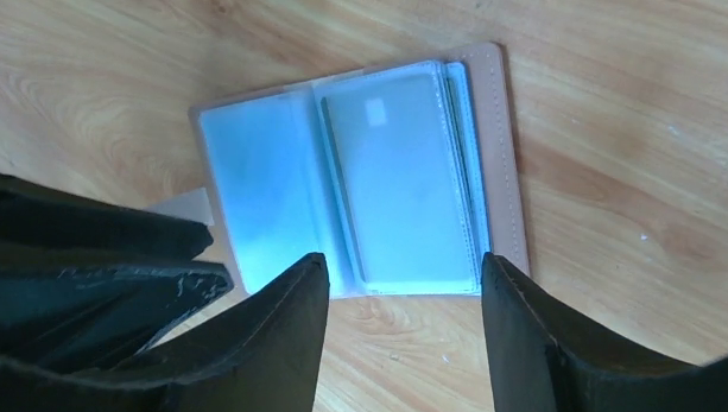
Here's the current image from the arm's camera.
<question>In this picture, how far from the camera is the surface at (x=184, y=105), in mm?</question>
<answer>Roughly 274 millimeters from the viewpoint.</answer>
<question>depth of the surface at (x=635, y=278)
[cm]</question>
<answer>About 18.6 centimeters from the camera.</answer>
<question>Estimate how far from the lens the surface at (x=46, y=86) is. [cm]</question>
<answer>The depth is 32.6 centimeters.</answer>
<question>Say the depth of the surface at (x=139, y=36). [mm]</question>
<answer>Depth: 277 millimeters.</answer>
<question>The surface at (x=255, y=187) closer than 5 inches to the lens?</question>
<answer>No</answer>
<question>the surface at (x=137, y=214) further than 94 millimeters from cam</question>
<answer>Yes</answer>
